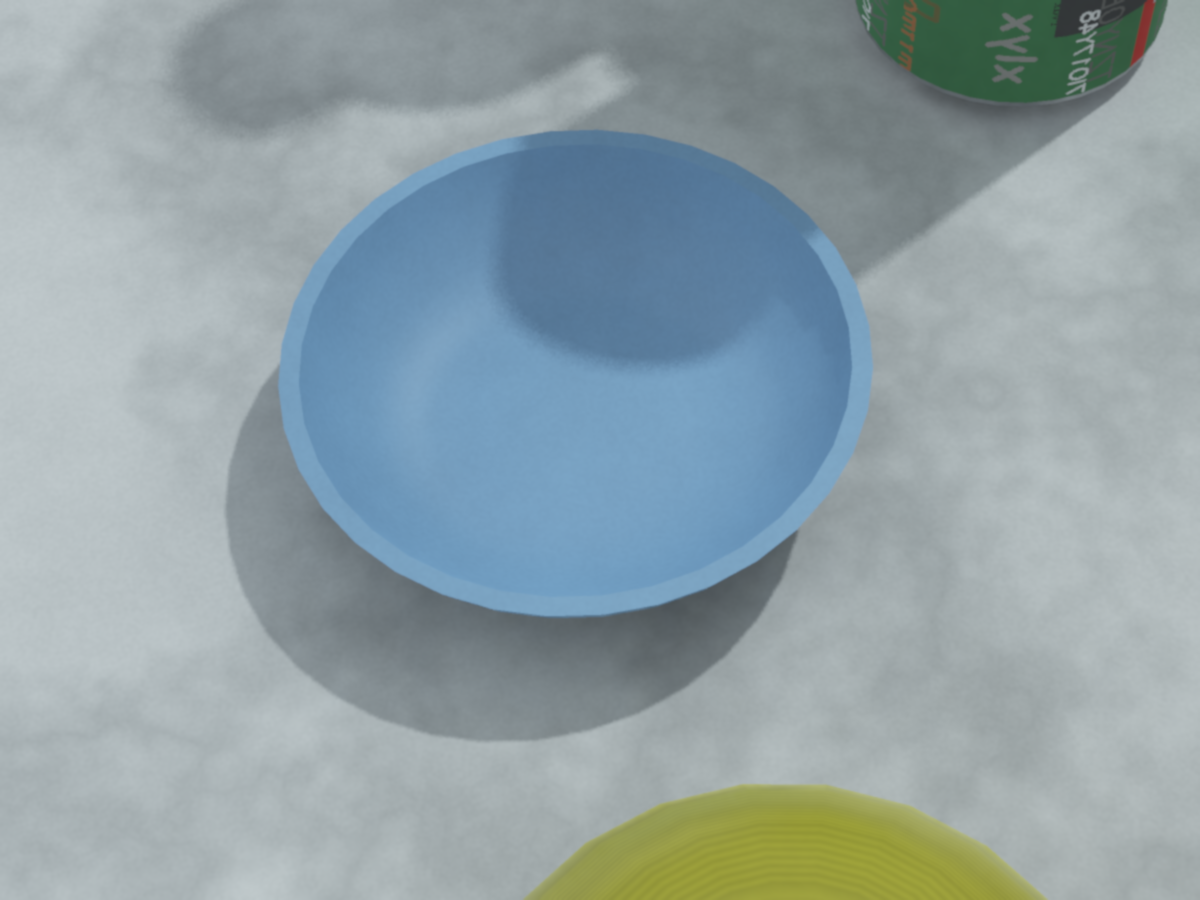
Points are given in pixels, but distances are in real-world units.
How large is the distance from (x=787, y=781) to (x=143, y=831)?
9.0 centimetres

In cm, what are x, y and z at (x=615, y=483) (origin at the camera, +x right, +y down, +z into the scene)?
(0.2, 0.5, 33.9)

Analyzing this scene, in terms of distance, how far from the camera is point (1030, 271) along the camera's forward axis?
36.2cm

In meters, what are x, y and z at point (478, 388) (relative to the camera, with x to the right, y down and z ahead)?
(-0.019, -0.009, 0.349)

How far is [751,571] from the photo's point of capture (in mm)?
335

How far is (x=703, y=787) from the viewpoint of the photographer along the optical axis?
316 mm

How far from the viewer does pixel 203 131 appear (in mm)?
385

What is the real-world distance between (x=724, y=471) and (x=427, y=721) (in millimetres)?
58

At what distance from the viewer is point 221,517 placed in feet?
1.126

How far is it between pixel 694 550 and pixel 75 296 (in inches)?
4.45

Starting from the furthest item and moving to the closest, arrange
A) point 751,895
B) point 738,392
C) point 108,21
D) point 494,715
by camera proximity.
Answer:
point 108,21 → point 738,392 → point 494,715 → point 751,895

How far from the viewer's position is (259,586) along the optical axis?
1.104 ft

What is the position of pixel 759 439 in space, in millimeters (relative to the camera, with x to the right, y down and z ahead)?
(24, -2, 341)

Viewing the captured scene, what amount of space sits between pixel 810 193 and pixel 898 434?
4.9 cm

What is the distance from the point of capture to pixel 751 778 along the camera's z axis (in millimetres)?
316

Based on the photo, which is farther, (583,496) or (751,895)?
(583,496)

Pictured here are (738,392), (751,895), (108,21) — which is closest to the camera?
(751,895)

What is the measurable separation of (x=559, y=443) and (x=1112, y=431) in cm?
8.4

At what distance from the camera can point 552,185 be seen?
1.172 ft

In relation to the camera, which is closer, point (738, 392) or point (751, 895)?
point (751, 895)

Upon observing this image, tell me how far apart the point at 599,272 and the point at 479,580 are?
0.063 m

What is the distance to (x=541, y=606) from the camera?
310 mm

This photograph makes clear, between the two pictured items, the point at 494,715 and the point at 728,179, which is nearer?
the point at 494,715
